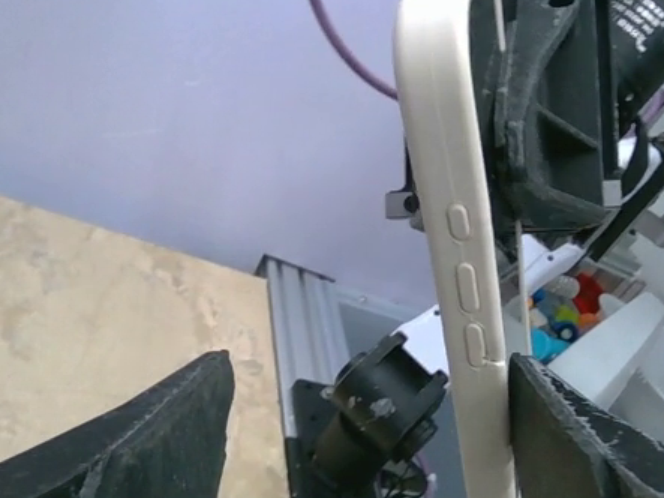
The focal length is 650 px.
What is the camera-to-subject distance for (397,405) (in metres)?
0.498

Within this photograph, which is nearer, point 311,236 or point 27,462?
point 27,462

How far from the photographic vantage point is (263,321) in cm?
72.2

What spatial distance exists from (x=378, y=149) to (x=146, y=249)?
0.910ft

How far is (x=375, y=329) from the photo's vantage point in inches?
32.07

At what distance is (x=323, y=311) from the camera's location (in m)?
0.782

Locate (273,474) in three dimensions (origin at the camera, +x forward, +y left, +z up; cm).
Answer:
(56.2, 4.9, -19.6)

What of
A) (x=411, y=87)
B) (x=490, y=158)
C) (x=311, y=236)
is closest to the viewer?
(x=411, y=87)

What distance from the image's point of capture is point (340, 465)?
557mm

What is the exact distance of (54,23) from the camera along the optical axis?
61.5 centimetres

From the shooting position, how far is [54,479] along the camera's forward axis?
0.082 m

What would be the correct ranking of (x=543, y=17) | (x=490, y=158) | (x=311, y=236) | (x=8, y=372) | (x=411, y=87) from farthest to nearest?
1. (x=311, y=236)
2. (x=8, y=372)
3. (x=543, y=17)
4. (x=490, y=158)
5. (x=411, y=87)

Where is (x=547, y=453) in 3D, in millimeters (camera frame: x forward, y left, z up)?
(104, -36, -34)

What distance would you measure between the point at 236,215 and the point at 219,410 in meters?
0.630

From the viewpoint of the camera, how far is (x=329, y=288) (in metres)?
0.829

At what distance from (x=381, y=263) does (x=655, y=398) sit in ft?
1.807

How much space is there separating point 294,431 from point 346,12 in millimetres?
407

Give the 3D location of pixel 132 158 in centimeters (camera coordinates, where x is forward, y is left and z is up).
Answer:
(70.2, 20.6, 9.4)

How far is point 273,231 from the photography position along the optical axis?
0.782 meters

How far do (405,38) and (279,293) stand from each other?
2.185 ft

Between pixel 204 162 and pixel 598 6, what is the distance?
55.4cm

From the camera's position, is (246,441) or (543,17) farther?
(246,441)

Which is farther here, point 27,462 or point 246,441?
point 246,441
